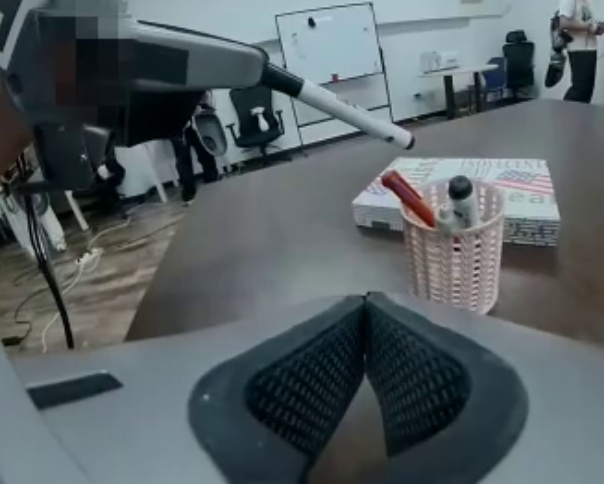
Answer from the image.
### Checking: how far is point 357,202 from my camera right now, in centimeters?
Roughly 37.4 cm

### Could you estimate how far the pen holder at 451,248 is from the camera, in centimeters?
Roughly 17.7 cm

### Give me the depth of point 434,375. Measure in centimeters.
Roughly 7.7 cm

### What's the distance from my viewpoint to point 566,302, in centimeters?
Roughly 18.3 cm

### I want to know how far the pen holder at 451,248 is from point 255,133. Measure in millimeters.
Roughly 3349 mm

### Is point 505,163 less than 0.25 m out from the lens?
No

